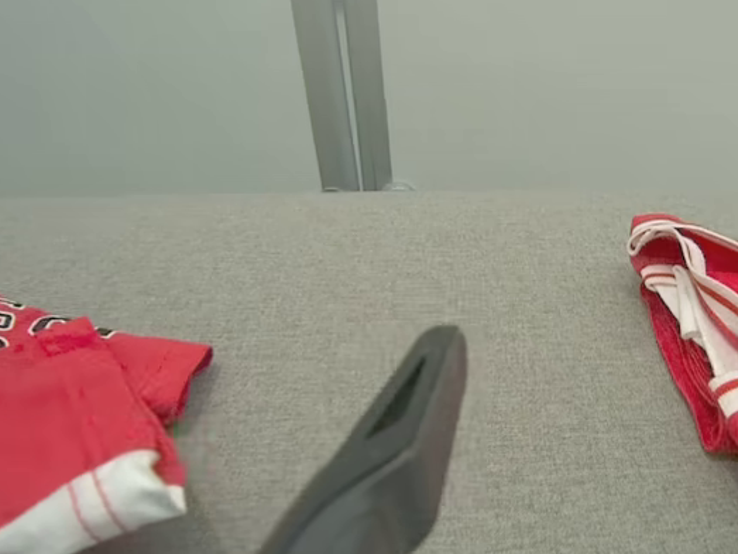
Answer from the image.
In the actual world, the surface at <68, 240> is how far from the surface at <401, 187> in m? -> 0.410 m.
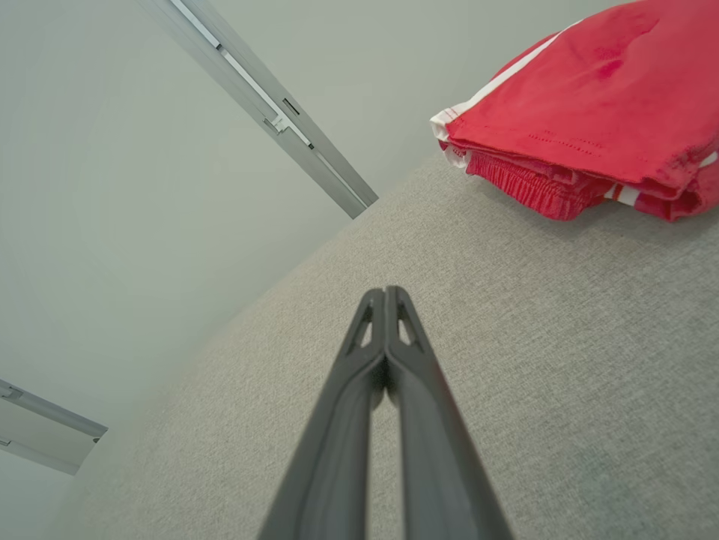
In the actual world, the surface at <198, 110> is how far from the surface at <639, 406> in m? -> 0.726 m.
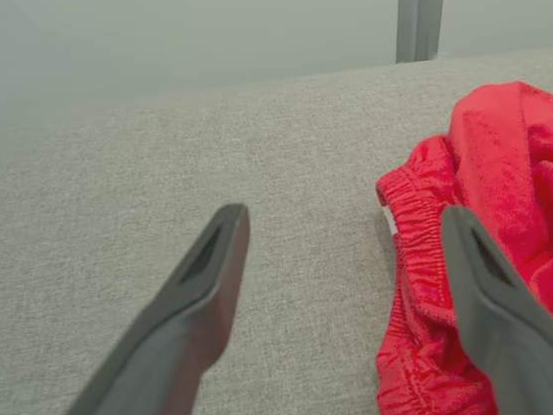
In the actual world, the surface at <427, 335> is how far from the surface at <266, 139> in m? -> 0.197 m.
